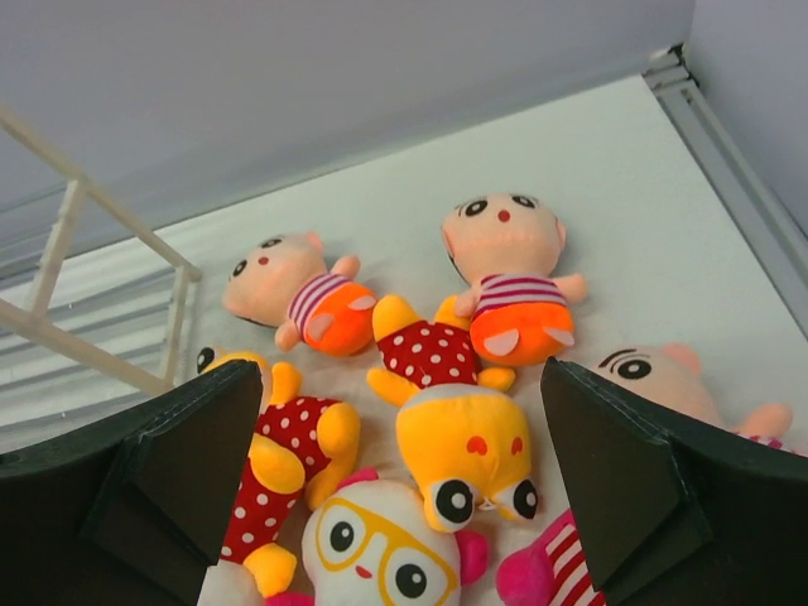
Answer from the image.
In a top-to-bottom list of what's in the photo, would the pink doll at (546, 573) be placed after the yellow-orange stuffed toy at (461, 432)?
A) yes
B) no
A)

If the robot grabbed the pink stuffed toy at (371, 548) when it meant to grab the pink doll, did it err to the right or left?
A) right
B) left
B)

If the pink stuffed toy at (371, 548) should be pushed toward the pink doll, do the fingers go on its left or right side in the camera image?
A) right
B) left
B)

